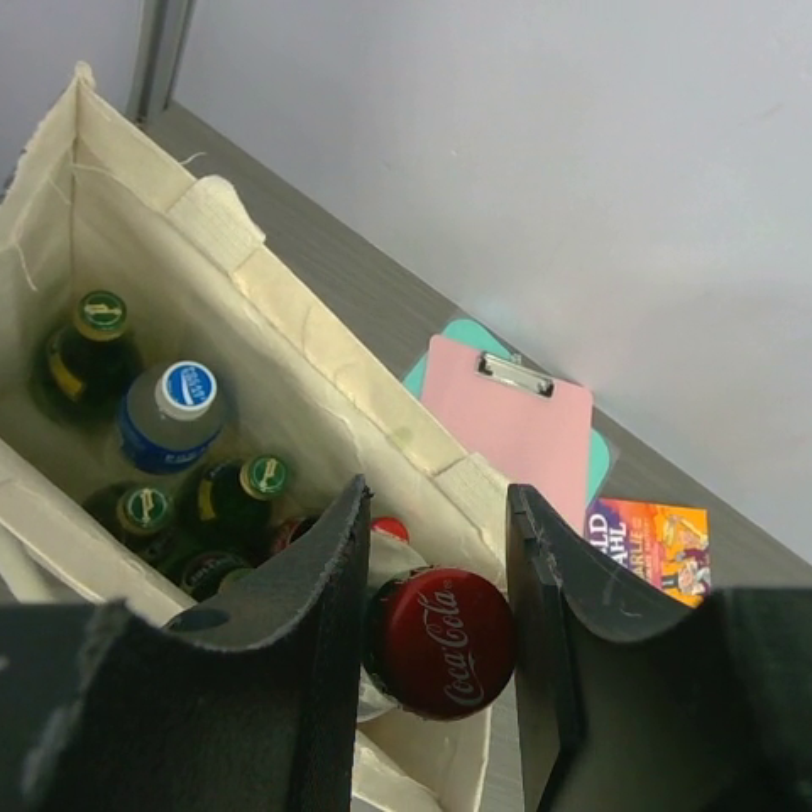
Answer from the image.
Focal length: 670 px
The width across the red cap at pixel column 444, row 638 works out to 26 mm.
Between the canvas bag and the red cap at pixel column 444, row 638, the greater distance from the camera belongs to the canvas bag.
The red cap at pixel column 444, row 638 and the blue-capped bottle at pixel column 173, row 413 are 309 mm apart.
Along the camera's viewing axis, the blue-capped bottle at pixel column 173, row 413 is 378 mm out.
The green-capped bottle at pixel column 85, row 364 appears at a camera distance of 414 mm.
